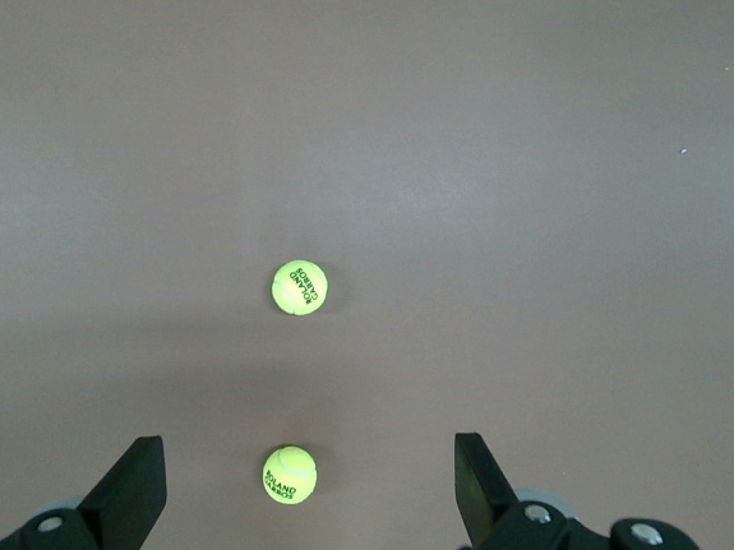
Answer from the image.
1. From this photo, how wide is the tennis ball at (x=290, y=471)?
Something like 6.6 centimeters.
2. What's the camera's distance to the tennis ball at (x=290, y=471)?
The camera is 61.0 centimeters from the tennis ball at (x=290, y=471).
